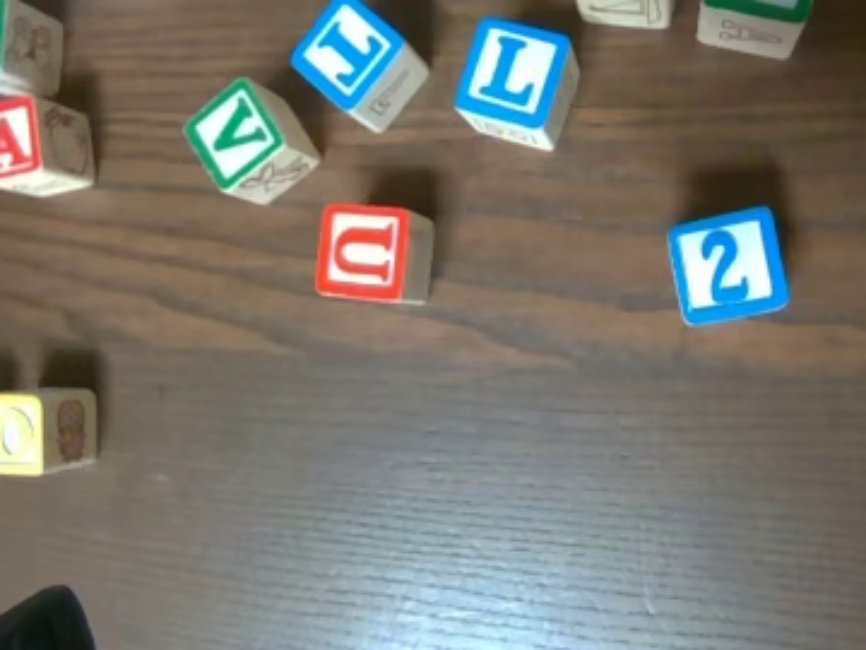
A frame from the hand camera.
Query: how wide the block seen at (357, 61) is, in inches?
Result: 1.6 in
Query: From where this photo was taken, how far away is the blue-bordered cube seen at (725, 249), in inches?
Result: 8.9 in
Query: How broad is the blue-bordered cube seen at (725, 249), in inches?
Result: 1.2 in
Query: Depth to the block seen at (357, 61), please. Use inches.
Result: 10.0 in
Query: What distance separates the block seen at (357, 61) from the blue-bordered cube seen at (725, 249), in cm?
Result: 13.1 cm
